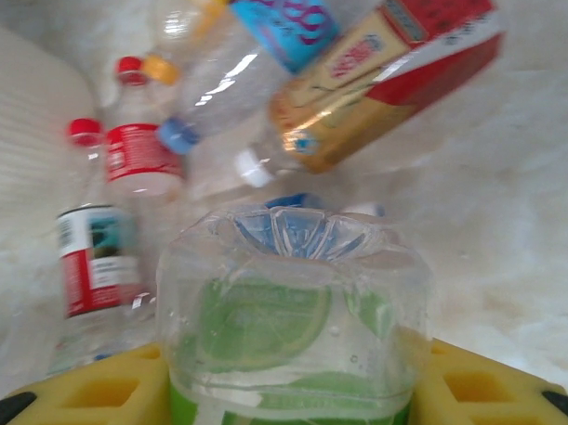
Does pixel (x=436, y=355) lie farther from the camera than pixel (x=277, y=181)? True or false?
false
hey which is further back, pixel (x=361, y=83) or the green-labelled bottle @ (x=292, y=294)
It's pixel (x=361, y=83).
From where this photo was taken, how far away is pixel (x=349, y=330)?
0.068 m from the camera.
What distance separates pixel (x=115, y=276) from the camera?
Its depth is about 0.313 m.
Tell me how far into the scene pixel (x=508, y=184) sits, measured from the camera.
Looks like 0.230 m.
